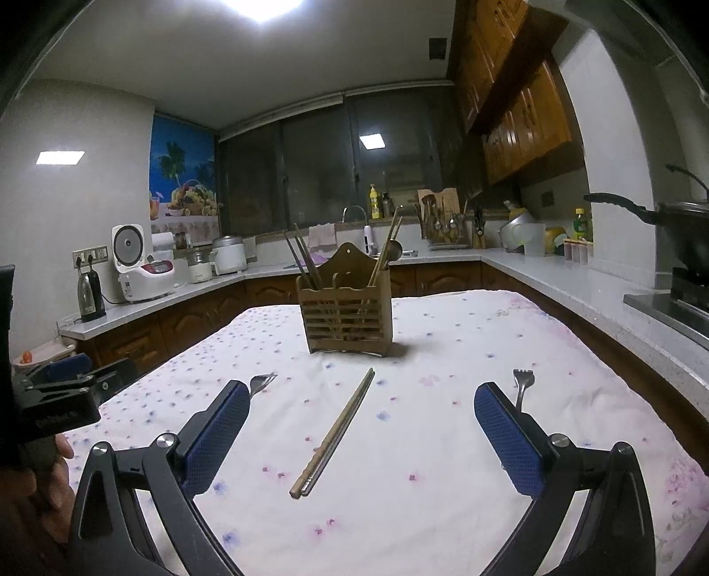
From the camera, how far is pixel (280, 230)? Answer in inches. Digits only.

90.4

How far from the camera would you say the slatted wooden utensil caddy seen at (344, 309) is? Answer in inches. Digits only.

17.5

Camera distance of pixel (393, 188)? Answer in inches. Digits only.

79.2

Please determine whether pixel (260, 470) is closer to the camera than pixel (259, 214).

Yes

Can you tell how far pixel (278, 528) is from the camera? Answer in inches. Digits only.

5.8

